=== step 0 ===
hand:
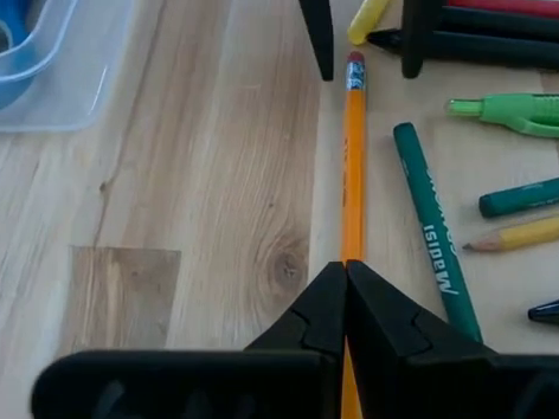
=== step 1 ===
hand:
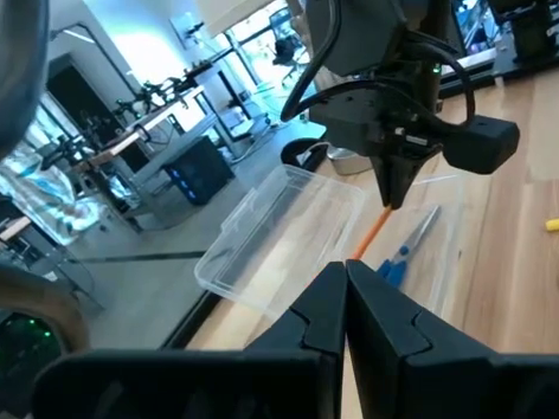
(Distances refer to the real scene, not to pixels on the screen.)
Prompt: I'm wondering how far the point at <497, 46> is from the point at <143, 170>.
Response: 3246 millimeters.

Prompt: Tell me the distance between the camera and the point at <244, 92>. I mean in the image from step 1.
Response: 4180 millimeters.

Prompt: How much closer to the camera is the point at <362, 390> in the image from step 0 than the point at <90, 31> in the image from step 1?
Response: 3653 millimeters.

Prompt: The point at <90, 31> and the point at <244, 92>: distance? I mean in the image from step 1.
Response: 1518 millimeters.

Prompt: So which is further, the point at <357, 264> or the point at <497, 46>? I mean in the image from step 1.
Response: The point at <497, 46>.

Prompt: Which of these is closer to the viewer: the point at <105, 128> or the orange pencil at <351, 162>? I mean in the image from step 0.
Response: The orange pencil at <351, 162>.

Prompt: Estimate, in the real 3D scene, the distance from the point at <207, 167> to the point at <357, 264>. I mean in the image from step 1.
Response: 3473 millimeters.

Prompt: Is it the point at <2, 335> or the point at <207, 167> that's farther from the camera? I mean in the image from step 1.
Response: The point at <207, 167>.

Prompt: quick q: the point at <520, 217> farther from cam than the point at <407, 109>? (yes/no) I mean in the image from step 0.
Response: No.

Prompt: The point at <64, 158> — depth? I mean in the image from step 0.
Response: 156 millimeters.

